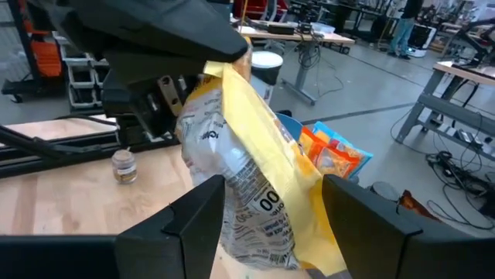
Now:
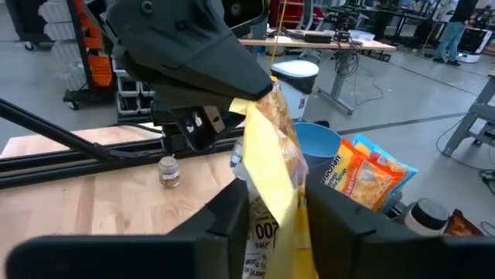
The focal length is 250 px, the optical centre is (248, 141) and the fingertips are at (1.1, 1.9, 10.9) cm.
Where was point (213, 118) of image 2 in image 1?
[171, 100]
